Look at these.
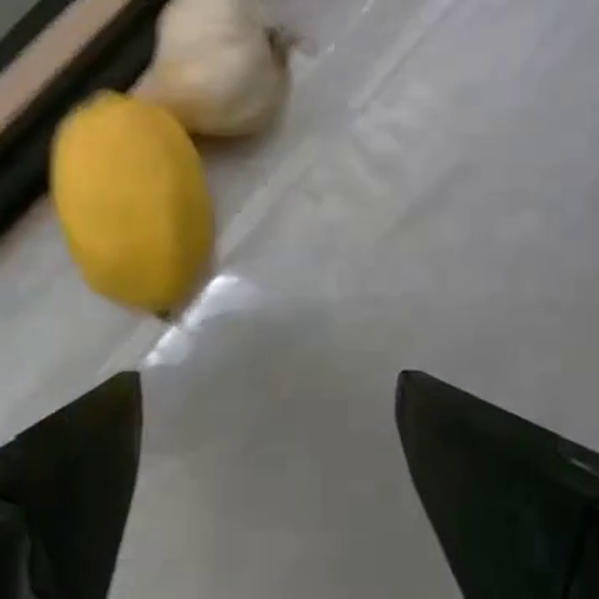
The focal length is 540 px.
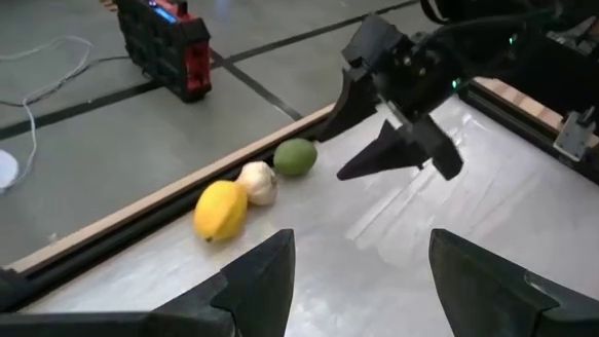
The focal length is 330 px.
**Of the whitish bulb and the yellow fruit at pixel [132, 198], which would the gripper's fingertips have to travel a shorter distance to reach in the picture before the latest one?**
the yellow fruit

